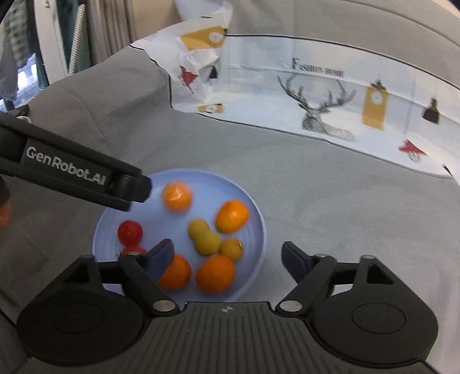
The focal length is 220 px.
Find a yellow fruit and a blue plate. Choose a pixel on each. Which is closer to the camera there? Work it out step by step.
Yellow fruit: at (232, 248), depth: about 21.3 cm
Blue plate: at (213, 190), depth: about 28.0 cm
Depths: 21.3 < 28.0
Closer: yellow fruit
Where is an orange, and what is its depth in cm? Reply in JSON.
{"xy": [214, 277], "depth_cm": 18.3}
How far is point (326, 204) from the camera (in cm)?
27.7
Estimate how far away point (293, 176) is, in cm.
31.7
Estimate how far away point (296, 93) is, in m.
0.470
